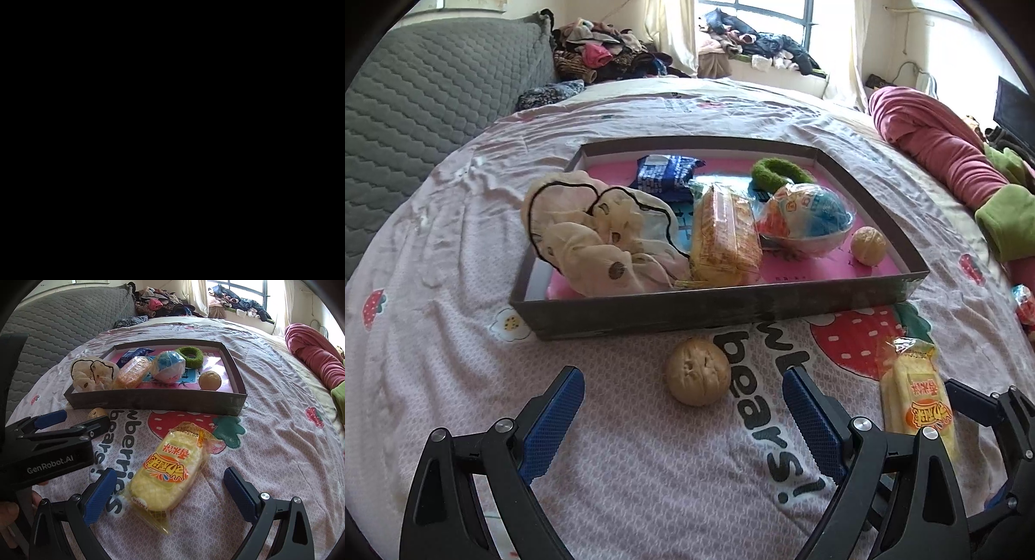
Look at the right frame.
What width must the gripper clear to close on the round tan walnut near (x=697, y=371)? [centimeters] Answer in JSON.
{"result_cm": 3.3}
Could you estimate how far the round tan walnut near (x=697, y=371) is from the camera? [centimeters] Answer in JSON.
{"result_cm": 12.0}
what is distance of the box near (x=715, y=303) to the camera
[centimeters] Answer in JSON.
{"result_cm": 14.0}
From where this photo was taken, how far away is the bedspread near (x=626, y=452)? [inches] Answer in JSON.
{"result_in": 4.2}
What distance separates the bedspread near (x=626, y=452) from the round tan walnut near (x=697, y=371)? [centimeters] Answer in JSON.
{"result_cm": 5.3}
